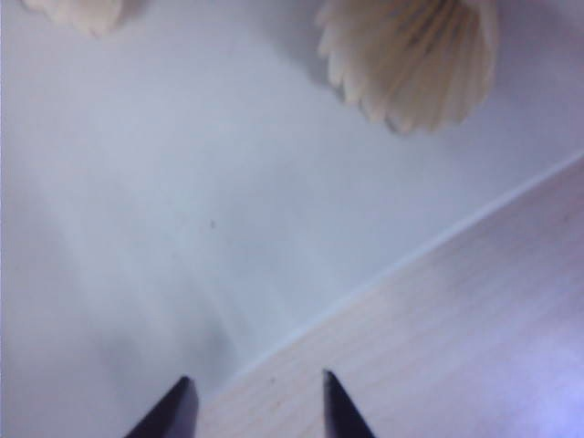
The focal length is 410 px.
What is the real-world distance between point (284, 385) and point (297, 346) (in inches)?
0.76

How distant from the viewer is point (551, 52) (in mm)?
171

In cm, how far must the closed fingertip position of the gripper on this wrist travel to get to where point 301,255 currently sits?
6.8

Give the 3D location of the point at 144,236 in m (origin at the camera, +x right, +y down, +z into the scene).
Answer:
(-0.060, 0.006, 0.161)

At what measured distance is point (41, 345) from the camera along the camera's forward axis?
0.154 meters

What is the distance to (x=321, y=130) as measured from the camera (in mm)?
167

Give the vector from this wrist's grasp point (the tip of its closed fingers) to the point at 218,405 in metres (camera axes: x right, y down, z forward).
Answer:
(-0.030, 0.052, 0.107)

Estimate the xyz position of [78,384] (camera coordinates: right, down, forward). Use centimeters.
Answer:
(-8.0, 6.0, 15.1)

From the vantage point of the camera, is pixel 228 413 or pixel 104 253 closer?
pixel 104 253

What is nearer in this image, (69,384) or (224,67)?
(69,384)

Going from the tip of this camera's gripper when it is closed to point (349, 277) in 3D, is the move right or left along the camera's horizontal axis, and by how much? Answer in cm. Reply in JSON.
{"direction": "right", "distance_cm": 2.8}

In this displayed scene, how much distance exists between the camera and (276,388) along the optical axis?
0.666 feet

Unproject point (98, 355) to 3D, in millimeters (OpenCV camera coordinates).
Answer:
(-74, 50, 153)

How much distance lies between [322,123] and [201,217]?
0.202ft

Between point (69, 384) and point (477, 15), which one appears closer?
point (69, 384)

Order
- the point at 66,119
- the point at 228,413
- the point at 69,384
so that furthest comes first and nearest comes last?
the point at 228,413
the point at 66,119
the point at 69,384

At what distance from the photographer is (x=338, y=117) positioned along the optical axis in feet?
0.552

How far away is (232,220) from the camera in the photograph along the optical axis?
161 mm

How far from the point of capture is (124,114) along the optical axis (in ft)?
0.560

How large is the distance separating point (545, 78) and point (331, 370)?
16.0 cm

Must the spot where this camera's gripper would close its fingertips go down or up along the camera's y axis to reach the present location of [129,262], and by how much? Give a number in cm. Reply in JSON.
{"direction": "up", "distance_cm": 2.2}

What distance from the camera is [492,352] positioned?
204 mm

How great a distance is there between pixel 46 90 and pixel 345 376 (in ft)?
0.607

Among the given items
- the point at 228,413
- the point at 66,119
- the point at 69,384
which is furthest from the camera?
the point at 228,413

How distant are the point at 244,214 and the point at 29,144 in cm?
9.3

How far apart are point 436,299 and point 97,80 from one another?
0.610 ft

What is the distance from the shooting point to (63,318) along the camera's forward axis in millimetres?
155
